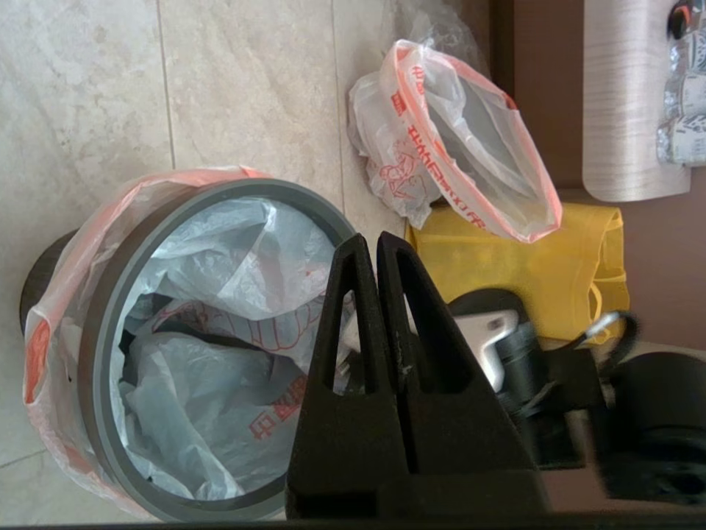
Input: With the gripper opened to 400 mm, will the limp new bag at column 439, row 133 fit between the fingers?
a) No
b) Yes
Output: b
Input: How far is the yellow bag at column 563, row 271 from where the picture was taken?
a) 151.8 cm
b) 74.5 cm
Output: b
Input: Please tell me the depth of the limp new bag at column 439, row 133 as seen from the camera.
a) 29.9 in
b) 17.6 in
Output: a
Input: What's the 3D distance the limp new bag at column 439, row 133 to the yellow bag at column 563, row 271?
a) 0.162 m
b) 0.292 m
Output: b
